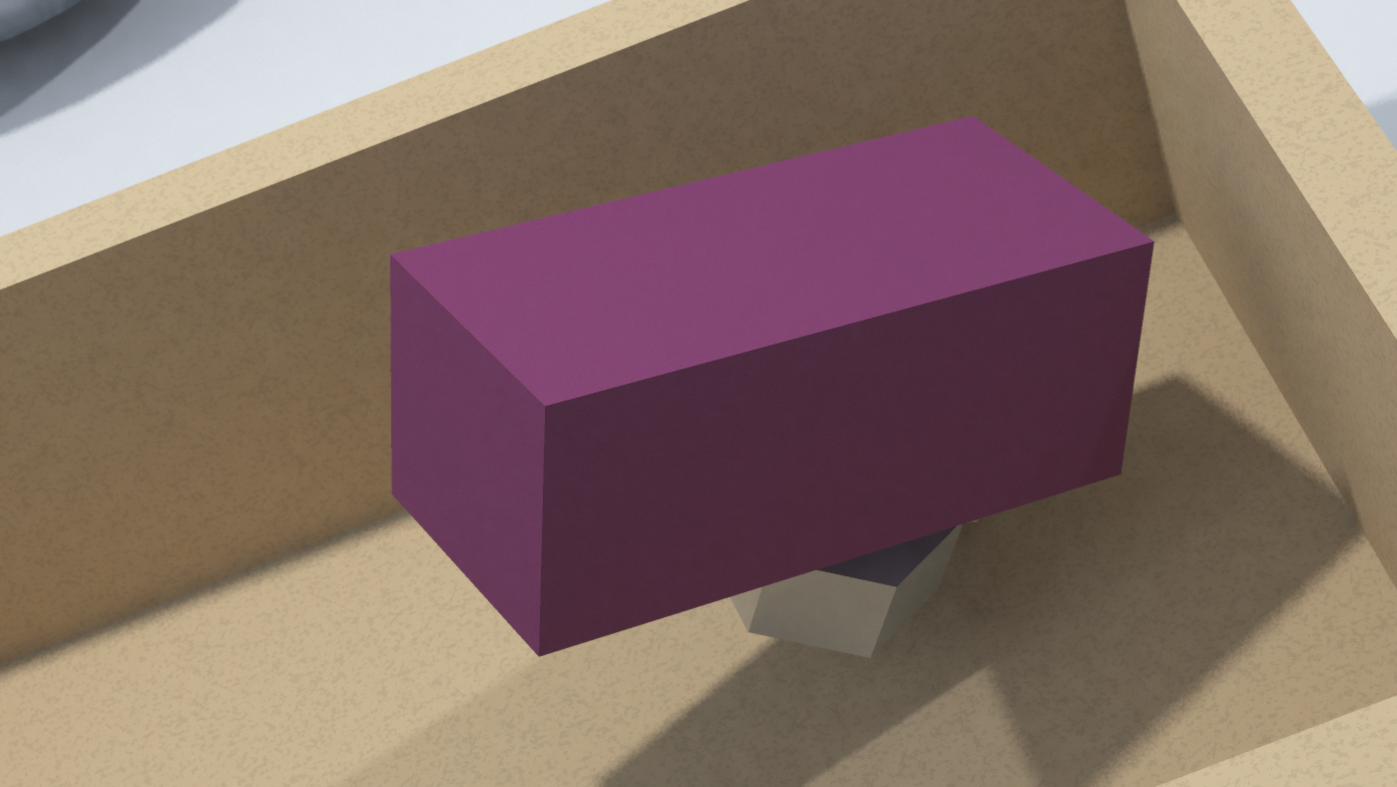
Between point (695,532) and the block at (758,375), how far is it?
Close to 2.4 cm.
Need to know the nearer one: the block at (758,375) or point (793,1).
Should be the block at (758,375).
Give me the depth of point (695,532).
Close to 40.1 cm.
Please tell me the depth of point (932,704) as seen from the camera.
I'd say 45.1 cm.
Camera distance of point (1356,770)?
33.0 cm from the camera.
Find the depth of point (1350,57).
It's 53.3 cm away.
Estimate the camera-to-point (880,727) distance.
I'd estimate 45.0 cm.
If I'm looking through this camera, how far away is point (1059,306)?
Close to 41.7 cm.
